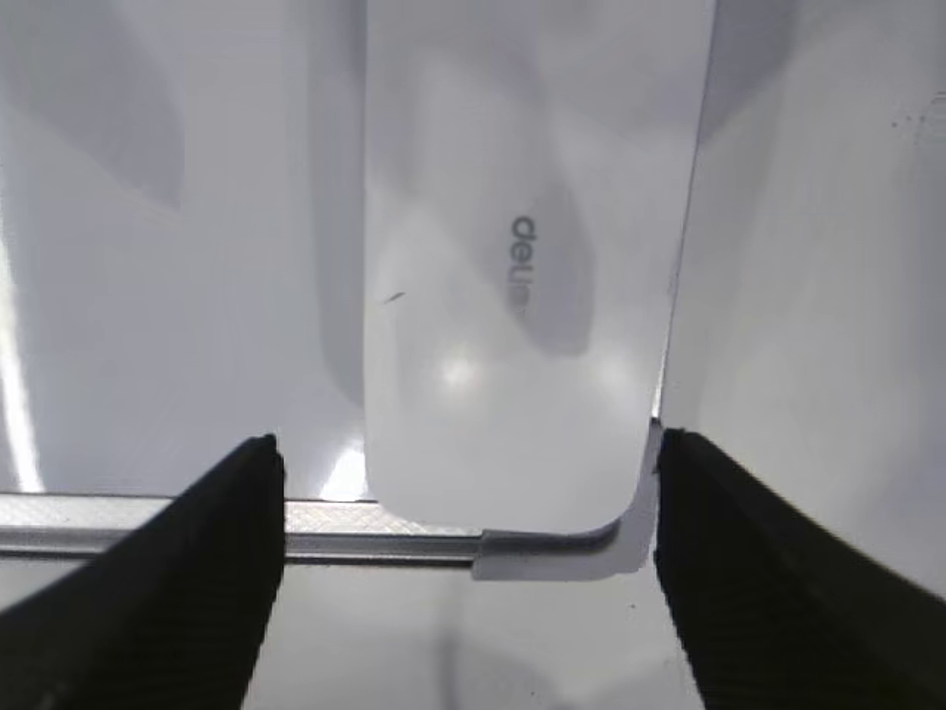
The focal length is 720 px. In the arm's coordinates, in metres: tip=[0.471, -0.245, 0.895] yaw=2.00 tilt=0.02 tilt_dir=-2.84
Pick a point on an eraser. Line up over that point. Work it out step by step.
Eraser: pixel (523, 266)
Going straight down, the gripper lands at: (465, 371)
Gap right in the picture ≈ 0.012 m
Gap up in the picture ≈ 0.023 m
Picture right, in the arm's axes = (cos(yaw), sin(yaw)) = (cos(2.00), sin(2.00)) = (-0.416, 0.909)
Picture up, in the arm's axes = (-sin(yaw), cos(yaw)) = (-0.909, -0.416)
Move = gap right · picture right + gap up · picture up = 0.012 · (-0.416, 0.909) + 0.023 · (-0.909, -0.416) = (-0.026, 0.001) m
Target = tip + move = (0.471, -0.245) + (-0.026, 0.001) = (0.445, -0.244) m
Length of the move = √((-0.026)² + 0.001²) = 0.026 m
Lined up before moving (within 0.02 m)? 0.026 ≥ 0.02, so no
